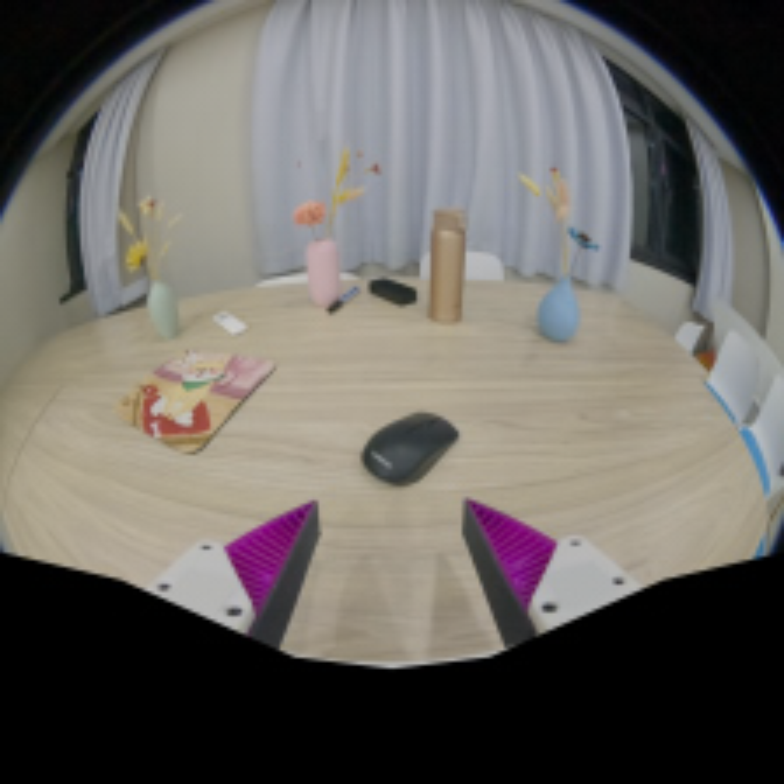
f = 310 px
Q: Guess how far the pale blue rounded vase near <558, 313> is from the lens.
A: 48.1 centimeters.
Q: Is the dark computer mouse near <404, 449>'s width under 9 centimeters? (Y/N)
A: Y.
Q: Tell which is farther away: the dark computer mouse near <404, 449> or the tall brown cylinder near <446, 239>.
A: The tall brown cylinder.
